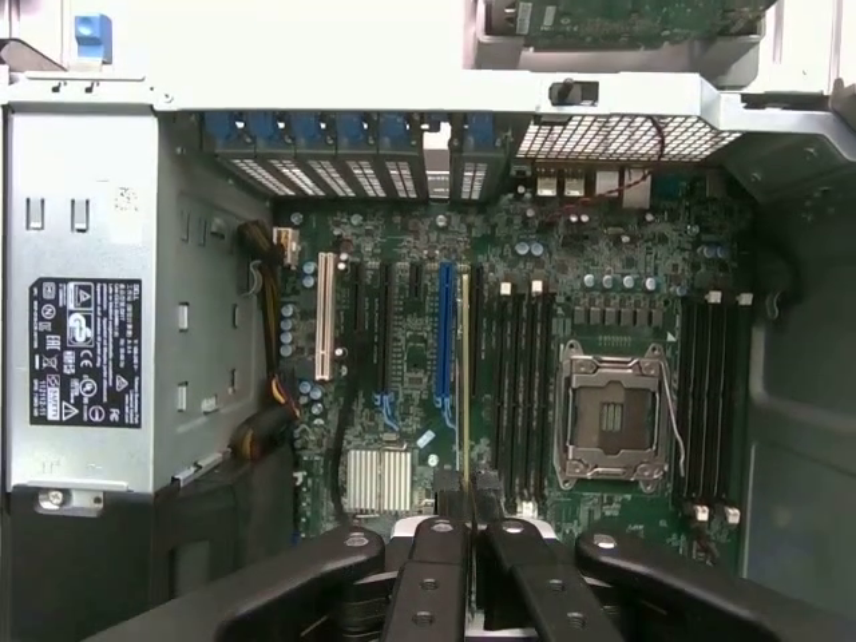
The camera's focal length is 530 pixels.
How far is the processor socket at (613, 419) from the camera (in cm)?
36.2
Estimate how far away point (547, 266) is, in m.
0.360
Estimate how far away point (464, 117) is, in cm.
22.0
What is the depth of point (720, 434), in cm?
35.5
